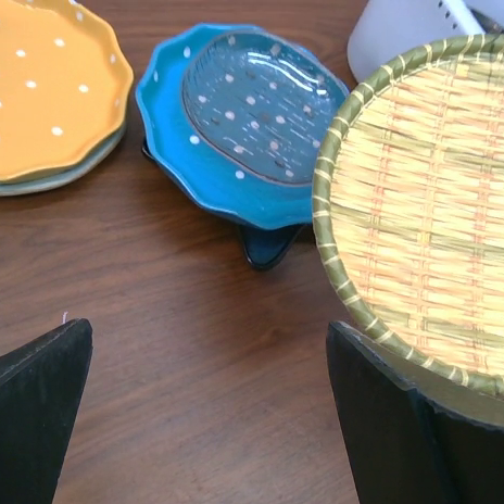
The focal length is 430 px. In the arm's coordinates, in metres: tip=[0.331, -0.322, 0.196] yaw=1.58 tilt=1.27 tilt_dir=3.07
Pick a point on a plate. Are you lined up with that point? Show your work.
Plate: pixel (204, 73)
Going straight down, the gripper lands at: (154, 394)
Error right in the image ≈ 0.016 m
Error up in the image ≈ 0.250 m
Image right, in the arm's axes = (cos(yaw), sin(yaw)) = (cos(1.58), sin(1.58)) = (-0.009, 1.000)
Image up, in the arm's axes = (-sin(yaw), cos(yaw)) = (-1.000, -0.009)
Move = error right × image right + error up × image up = 0.016 × (-0.009, 1.000) + 0.250 × (-1.000, -0.009) = (-0.250, 0.014) m
Goal = tip + move = (0.331, -0.322) + (-0.250, 0.014) = (0.081, -0.308) m
Length of the move = √((-0.250)² + 0.014²) = 0.250 m
Lined up (within 0.02 m)? 0.250 ≥ 0.02, so no
